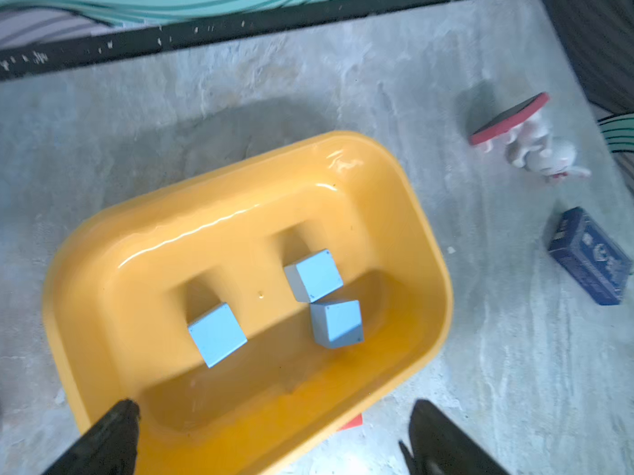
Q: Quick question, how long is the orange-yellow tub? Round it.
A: 25 centimeters
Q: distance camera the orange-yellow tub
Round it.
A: 24 centimeters
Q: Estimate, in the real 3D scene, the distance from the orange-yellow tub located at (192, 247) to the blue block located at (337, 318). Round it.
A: 12 centimeters
